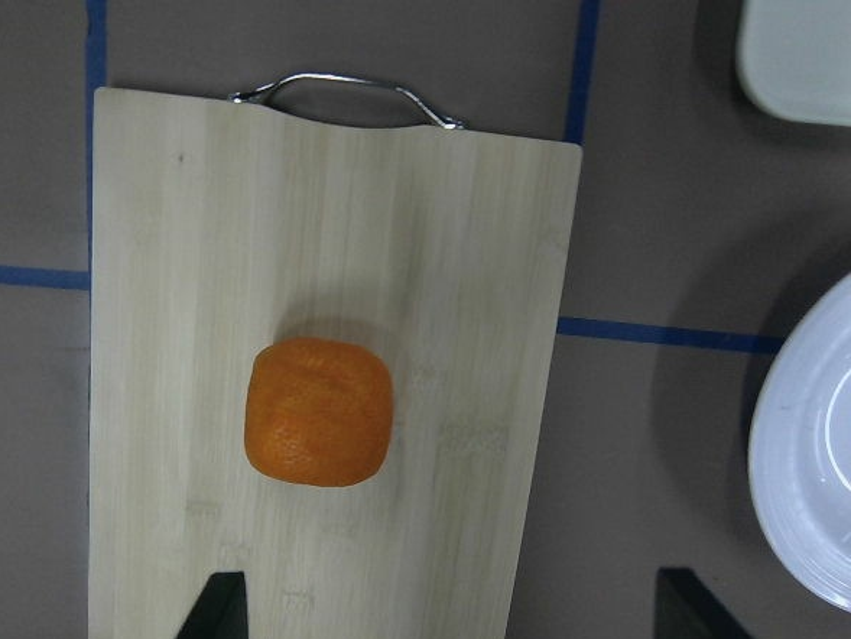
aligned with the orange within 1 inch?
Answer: No
